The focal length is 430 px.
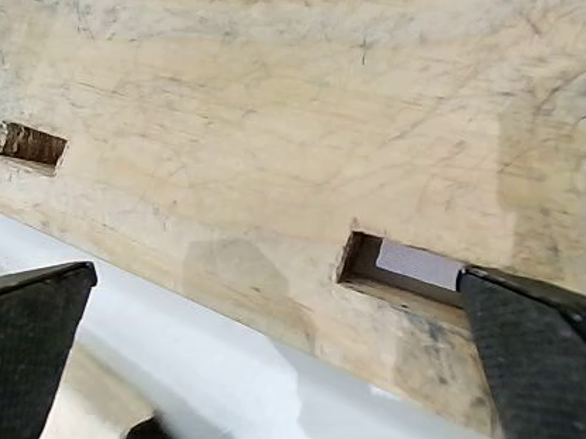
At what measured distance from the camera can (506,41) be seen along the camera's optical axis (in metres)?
0.10

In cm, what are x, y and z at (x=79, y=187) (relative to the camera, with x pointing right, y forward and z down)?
(-6.9, 13.9, -1.0)

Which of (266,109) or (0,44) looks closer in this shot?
(266,109)

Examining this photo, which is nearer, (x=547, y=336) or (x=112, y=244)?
(x=547, y=336)

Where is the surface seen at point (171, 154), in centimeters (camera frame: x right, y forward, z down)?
(-3.6, 12.9, -1.9)

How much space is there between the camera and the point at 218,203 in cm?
11.7

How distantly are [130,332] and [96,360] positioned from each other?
2.0 cm

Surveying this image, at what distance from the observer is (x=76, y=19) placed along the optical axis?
164mm

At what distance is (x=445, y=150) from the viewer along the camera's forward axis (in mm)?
98

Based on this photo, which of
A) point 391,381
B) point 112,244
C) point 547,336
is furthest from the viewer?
point 112,244

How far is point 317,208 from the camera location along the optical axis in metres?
0.11

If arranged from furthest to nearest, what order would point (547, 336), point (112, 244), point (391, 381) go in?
point (112, 244) → point (391, 381) → point (547, 336)

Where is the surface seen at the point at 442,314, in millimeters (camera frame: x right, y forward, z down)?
(33, 94, 21)

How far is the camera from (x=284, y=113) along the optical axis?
114 mm

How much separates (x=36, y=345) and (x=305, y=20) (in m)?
0.10

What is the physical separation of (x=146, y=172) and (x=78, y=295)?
0.162 feet

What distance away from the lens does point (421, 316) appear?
0.09 m

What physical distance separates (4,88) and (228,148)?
99mm

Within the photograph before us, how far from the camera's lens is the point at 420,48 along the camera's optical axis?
0.10 metres

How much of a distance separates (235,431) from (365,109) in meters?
0.10

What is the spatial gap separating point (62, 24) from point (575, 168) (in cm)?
17.4

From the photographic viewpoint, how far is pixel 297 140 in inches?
4.40

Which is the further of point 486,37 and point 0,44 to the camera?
point 0,44
